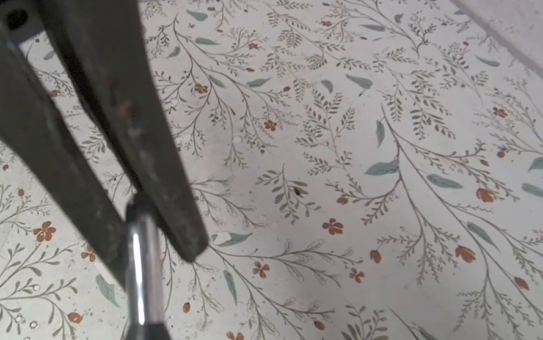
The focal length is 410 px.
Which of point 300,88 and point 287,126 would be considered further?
point 300,88

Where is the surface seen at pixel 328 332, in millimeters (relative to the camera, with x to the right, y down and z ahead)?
(39, 112, 313)

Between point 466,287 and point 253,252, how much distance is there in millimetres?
166

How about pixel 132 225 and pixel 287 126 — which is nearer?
pixel 132 225

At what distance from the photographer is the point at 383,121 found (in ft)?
1.608

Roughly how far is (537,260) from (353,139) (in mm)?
175

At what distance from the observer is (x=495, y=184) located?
455 mm

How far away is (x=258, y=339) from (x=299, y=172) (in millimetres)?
167

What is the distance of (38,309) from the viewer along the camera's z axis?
10.47 inches

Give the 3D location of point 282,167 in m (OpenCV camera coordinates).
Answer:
(0.006, 0.000, 0.416)

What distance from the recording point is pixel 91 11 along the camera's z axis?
2.62 inches

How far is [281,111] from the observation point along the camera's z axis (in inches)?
18.58

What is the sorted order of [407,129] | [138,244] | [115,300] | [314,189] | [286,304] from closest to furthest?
[138,244], [115,300], [286,304], [314,189], [407,129]

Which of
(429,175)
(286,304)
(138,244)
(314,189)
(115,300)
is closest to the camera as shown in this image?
(138,244)

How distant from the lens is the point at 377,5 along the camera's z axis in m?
0.659

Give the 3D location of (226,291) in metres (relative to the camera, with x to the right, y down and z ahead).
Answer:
(-0.035, 0.088, 0.315)

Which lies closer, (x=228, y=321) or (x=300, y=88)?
(x=228, y=321)

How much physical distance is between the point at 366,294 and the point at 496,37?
45.5 centimetres

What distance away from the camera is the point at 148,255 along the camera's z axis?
7.0 centimetres

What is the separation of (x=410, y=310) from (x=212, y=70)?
31.6cm

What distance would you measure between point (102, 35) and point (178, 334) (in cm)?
25.6

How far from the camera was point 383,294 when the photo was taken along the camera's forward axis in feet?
1.136

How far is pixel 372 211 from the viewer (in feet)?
1.315
